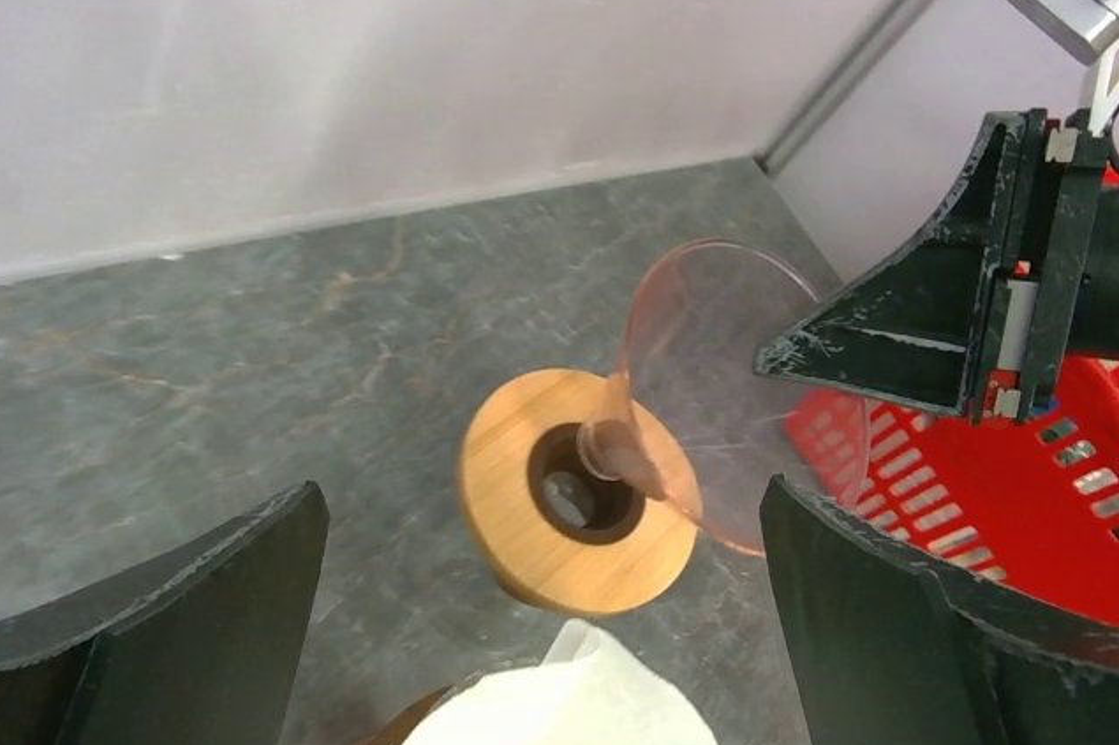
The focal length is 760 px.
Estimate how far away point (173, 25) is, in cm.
36.4
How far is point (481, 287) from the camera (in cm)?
57.5
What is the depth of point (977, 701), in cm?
7.4
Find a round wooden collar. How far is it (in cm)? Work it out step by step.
Position in the image: (594, 567)
Edges: (496, 392), (632, 608)
Span in pixels = sqrt((632 - 496)^2 + (608 - 392)^2) = 255 px
True span ≈ 11.5 cm
Distance from the camera = focal length * true span / span in pixels = 760 * 11.5 / 255 = 34.3 cm
